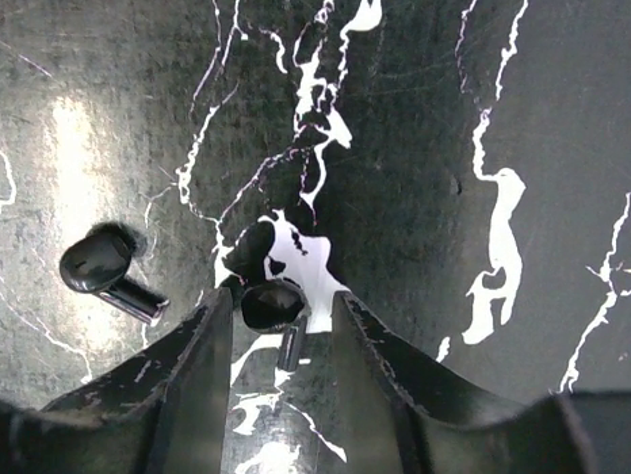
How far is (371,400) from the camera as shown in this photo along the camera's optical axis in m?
0.079

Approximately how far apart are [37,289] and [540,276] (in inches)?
5.67

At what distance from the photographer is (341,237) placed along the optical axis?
5.72 inches

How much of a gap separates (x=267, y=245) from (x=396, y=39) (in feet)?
0.204

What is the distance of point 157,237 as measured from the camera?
14.5 cm

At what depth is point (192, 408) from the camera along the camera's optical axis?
0.287 ft

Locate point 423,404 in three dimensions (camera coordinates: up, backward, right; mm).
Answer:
(-22, -72, 14)

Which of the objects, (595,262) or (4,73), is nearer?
(4,73)

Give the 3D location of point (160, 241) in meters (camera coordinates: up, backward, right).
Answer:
(-0.001, -0.145, -0.043)

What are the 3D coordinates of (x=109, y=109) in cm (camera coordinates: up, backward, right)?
(3.3, -13.2, -5.3)

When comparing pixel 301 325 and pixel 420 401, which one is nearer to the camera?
pixel 420 401

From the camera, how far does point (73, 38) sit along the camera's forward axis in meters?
0.125

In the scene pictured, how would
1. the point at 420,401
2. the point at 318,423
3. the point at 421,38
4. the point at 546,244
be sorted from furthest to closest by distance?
the point at 318,423
the point at 546,244
the point at 421,38
the point at 420,401

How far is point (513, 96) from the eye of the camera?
0.132m

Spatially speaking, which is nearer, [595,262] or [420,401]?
[420,401]

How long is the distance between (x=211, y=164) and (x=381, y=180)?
44mm

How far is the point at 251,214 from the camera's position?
0.142 metres

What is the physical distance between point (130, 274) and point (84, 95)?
0.050 meters

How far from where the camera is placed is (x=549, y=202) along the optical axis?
0.468 ft

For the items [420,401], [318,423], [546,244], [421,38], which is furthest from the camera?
[318,423]

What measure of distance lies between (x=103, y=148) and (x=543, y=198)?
4.57 inches

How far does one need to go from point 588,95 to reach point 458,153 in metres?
0.034

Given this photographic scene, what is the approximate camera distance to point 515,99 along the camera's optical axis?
133 millimetres
